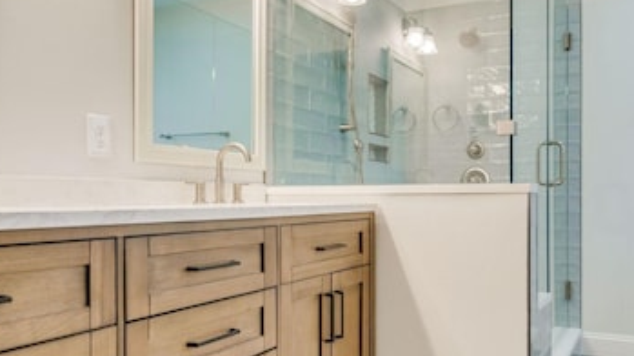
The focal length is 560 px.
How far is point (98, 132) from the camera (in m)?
1.63
